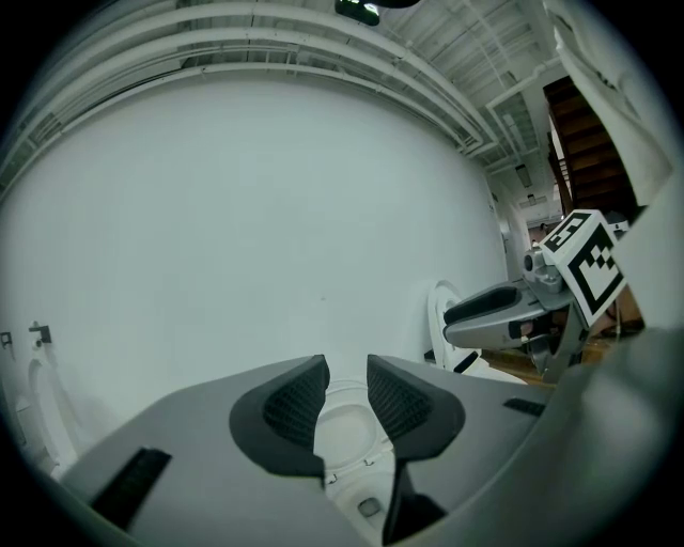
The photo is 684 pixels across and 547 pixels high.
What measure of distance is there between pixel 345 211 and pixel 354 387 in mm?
736

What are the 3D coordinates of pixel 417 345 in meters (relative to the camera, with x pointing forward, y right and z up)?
(0.881, 0.435, -0.428)

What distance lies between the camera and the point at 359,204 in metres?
0.793

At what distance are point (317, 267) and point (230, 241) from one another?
364 millimetres

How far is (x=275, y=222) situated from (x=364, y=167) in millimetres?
618

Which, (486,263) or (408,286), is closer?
(408,286)

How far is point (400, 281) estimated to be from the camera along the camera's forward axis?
0.858m

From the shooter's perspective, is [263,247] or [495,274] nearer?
[263,247]

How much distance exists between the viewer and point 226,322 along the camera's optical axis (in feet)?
1.652

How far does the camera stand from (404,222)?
0.917m

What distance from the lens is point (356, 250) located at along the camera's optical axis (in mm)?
759

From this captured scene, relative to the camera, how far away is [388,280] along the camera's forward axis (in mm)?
824

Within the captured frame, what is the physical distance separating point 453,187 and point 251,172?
5.467 feet

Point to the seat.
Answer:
(346, 427)

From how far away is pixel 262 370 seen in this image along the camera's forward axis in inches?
3.19

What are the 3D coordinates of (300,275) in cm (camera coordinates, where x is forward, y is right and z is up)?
(64.1, -17.9, -0.2)

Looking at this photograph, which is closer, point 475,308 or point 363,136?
point 475,308

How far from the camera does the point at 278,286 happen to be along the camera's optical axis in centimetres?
59.9
